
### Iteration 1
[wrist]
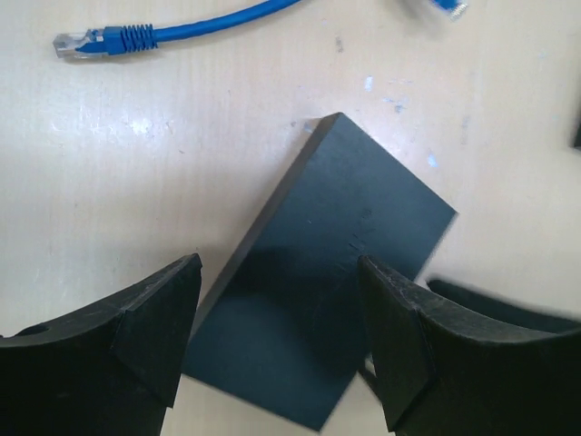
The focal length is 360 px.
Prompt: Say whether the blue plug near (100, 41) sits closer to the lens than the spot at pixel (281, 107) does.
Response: yes


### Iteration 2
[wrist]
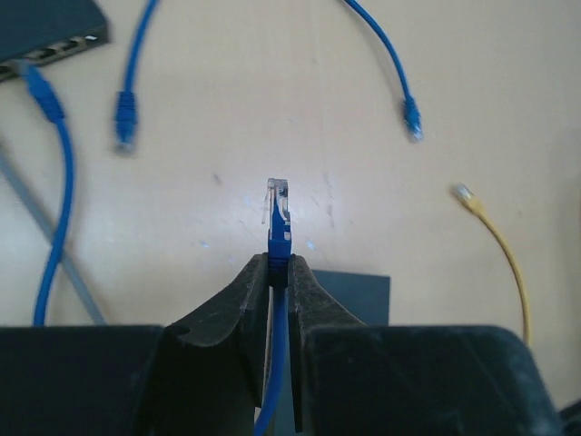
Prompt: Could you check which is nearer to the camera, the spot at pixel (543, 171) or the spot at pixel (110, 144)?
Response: The spot at pixel (110, 144), by the look of it.

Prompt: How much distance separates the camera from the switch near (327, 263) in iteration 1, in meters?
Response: The camera is 0.192 m from the switch near (327, 263) in iteration 1.

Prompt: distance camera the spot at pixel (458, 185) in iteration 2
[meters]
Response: Somewhere near 0.386 m.

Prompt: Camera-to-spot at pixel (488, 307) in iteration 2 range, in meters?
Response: 0.390 m from the camera.

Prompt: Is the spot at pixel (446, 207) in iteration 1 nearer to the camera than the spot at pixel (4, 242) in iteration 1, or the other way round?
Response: I'd say the spot at pixel (4, 242) in iteration 1.

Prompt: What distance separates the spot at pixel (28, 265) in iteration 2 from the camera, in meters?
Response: 0.217 m from the camera.

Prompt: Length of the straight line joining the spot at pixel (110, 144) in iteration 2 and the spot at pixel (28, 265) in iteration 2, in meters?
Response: approx 0.092 m

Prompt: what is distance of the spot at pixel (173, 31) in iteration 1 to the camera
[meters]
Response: It's roughly 0.167 m from the lens.

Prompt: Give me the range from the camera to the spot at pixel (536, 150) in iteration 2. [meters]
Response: 0.457 m from the camera.

